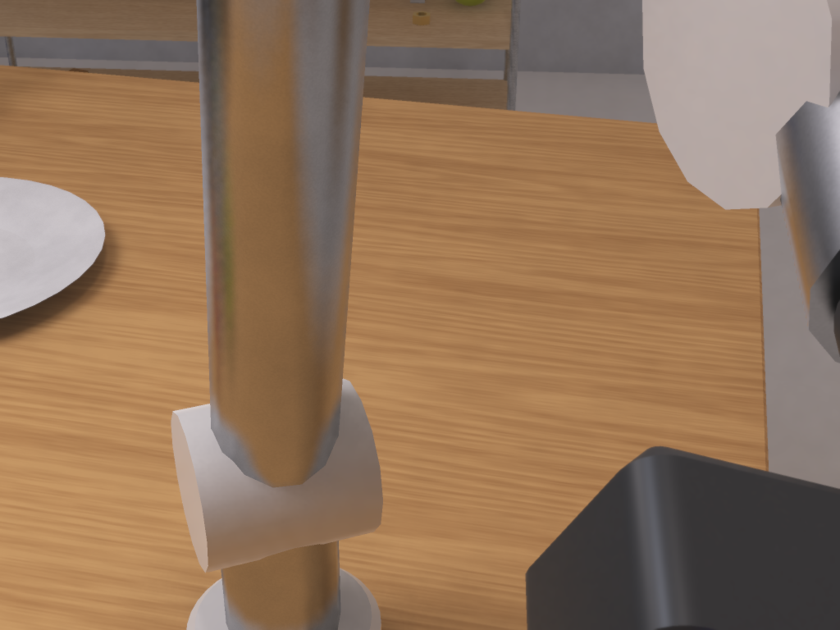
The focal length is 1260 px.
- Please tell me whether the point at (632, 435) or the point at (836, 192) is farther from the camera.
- The point at (632, 435).
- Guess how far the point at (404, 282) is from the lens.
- 86.6 centimeters.
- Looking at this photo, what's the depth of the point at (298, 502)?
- 47.5 centimeters.
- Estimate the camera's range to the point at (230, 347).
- 42.7 centimeters.
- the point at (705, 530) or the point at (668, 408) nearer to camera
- The point at (705, 530).
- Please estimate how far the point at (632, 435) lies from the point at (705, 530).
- 59.3 centimeters.
